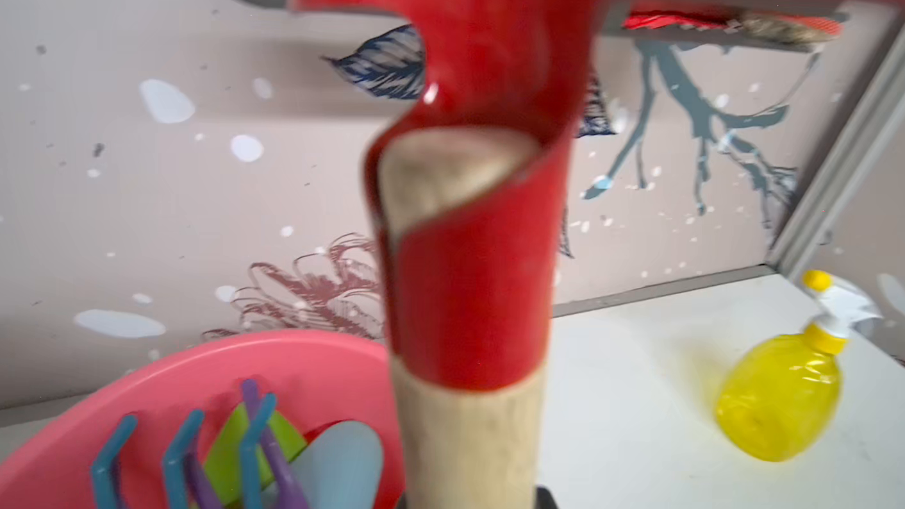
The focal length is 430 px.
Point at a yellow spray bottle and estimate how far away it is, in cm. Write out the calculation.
Position in the image: (783, 387)
Opposite edges: (741, 448), (861, 290)
Size in the image = √((861 − 741)² + (448 − 290)²) = 198 px
Physical size ≈ 17.9 cm
Depth = focal length × physical size ÷ size in the image = 430 × 17.9 ÷ 198 = 38.9 cm
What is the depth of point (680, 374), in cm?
51.0
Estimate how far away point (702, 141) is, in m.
0.592
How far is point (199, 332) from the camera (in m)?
0.436
